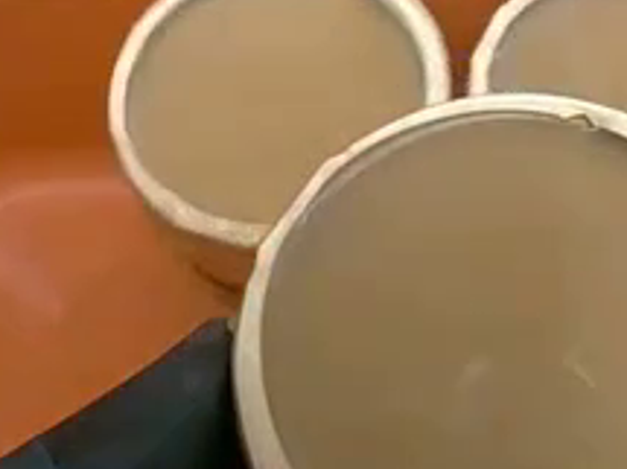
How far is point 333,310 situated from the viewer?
103 mm

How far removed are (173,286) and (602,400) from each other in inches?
7.28

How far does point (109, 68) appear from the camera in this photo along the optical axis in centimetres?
24.6

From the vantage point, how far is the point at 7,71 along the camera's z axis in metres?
0.248

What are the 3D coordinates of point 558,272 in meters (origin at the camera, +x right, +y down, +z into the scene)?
(0.028, 0.004, 0.104)

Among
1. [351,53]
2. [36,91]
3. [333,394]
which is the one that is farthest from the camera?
[36,91]

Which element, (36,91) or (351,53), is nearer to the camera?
(351,53)

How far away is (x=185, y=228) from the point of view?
0.517ft

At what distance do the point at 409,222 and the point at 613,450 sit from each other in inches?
1.30

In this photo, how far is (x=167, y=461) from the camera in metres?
0.078

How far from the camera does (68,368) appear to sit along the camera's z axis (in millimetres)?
267

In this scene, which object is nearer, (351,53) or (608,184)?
(608,184)

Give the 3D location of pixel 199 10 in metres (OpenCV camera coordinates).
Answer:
(-0.020, -0.040, 0.171)

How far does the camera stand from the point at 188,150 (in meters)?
0.162

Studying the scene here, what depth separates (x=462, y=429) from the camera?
101 millimetres

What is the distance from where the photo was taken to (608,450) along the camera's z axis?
0.098 metres

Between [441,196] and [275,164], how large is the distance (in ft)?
0.184

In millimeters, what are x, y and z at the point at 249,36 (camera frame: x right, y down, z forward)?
(-11, -35, 168)

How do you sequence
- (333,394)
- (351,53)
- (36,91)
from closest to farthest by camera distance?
(333,394) < (351,53) < (36,91)

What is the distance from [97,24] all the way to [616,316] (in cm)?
16.6

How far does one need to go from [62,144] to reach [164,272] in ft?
0.151

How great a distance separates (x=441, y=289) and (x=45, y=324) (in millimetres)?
190

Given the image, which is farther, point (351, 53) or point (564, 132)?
point (351, 53)
